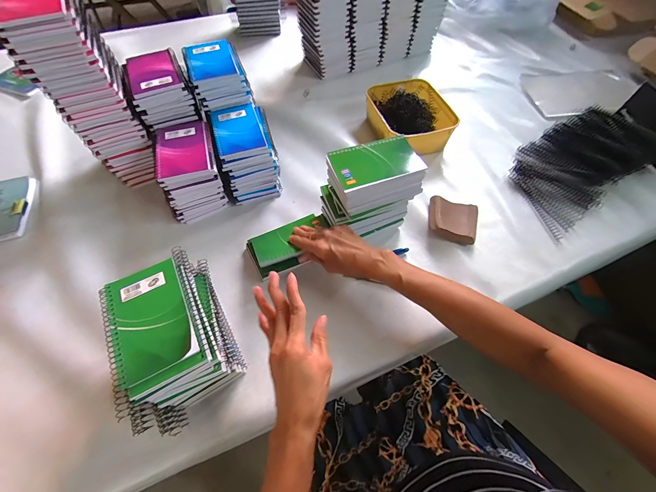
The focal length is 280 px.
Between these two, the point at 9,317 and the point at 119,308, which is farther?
the point at 9,317

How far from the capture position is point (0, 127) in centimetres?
68.4

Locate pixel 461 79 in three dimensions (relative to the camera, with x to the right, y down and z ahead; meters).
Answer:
(0.398, -0.496, 0.834)

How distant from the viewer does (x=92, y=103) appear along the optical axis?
1.472 ft

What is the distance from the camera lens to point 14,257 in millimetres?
478

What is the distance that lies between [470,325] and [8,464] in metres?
0.584

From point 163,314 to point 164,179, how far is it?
23.4 centimetres

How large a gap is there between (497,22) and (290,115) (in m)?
0.798

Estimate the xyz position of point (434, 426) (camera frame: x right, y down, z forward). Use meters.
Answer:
(0.189, 0.322, 0.500)

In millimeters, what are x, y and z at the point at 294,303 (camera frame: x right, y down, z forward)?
(-37, 64, 310)

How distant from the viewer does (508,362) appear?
0.334 metres

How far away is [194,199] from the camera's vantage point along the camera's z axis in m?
0.498

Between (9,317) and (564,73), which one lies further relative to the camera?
(564,73)

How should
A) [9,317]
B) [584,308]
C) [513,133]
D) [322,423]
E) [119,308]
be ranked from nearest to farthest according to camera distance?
1. [119,308]
2. [9,317]
3. [322,423]
4. [513,133]
5. [584,308]

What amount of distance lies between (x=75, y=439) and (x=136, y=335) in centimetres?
18.7

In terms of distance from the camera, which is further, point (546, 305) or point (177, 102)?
point (546, 305)

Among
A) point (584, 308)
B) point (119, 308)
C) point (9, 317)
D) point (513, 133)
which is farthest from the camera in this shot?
point (584, 308)

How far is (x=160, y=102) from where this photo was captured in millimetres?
492

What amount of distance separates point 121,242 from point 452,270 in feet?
1.957

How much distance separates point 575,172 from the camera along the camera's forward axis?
57.0 centimetres

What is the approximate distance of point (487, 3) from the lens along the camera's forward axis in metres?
0.871

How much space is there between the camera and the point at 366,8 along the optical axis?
0.711 m

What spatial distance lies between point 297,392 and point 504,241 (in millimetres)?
440
